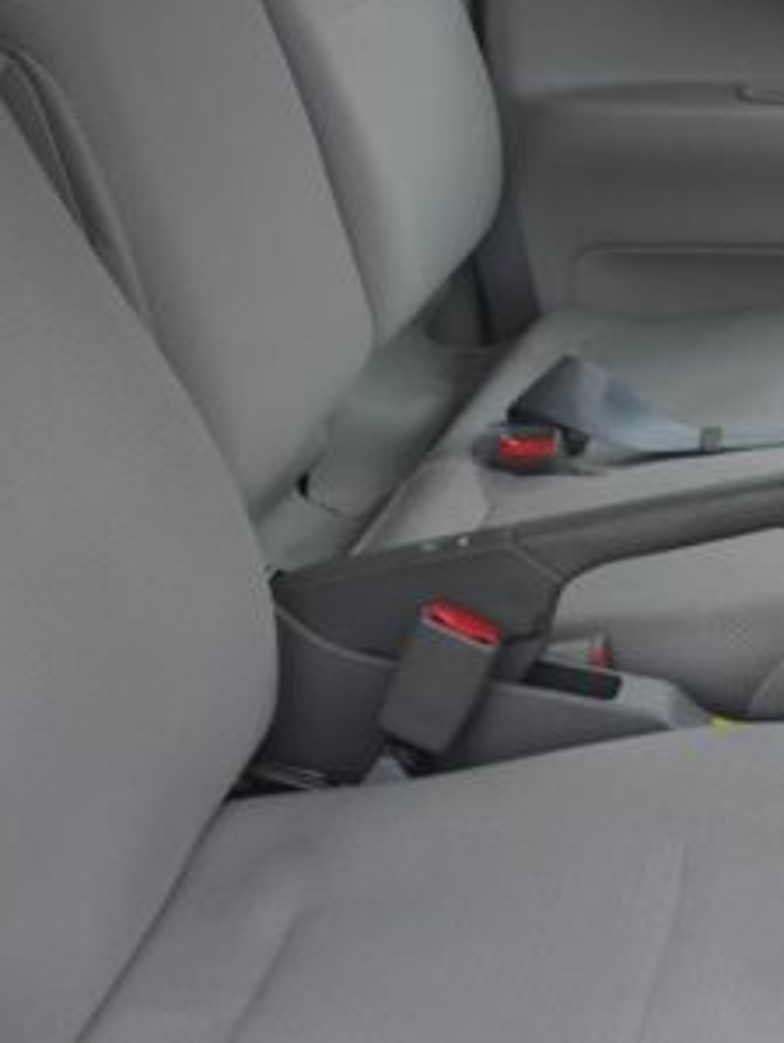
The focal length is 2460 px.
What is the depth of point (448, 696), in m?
1.268
